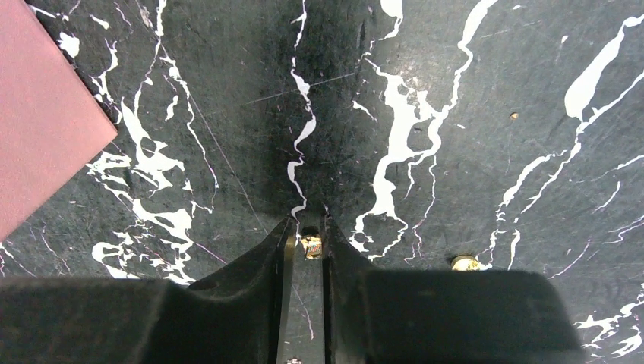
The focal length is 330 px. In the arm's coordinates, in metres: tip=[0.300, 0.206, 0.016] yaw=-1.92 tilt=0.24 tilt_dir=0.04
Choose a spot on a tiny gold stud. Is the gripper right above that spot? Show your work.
Tiny gold stud: at (311, 245)
Spot straight below the gripper: (306, 219)
Offset right in the image ~ 0.002 m
Offset up in the image ~ -0.014 m
Image right, in the arm's axes = (cos(yaw), sin(yaw)) = (cos(-1.92), sin(-1.92)) = (-0.342, -0.940)
Image up, in the arm's axes = (-sin(yaw), cos(yaw)) = (0.940, -0.342)
Move = offset right * image right + offset up * image up = 0.002 * (-0.342, -0.940) + (-0.014) * (0.940, -0.342) = (-0.014, 0.003) m
Target = tip + move = (0.300, 0.206) + (-0.014, 0.003) = (0.286, 0.209) m
Length of the move = sqrt((-0.014)**2 + 0.003**2) = 0.014 m
Lined up (within 0.02 m)? 0.014 < 0.02, so yes
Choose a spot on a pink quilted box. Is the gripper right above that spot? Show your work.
Pink quilted box: at (38, 114)
Spot straight below the gripper: (306, 219)
Offset right in the image ~ -0.077 m
Offset up in the image ~ 0.061 m
Image right, in the arm's axes = (cos(yaw), sin(yaw)) = (cos(-1.92), sin(-1.92)) = (-0.342, -0.940)
Image up, in the arm's axes = (-sin(yaw), cos(yaw)) = (0.940, -0.342)
Move = offset right * image right + offset up * image up = -0.077 * (-0.342, -0.940) + 0.061 * (0.940, -0.342) = (0.084, 0.052) m
Target = tip + move = (0.300, 0.206) + (0.084, 0.052) = (0.384, 0.258) m
Length of the move = sqrt(0.084**2 + 0.052**2) = 0.099 m
Lined up (within 0.02 m)? 0.099 >= 0.02, so no
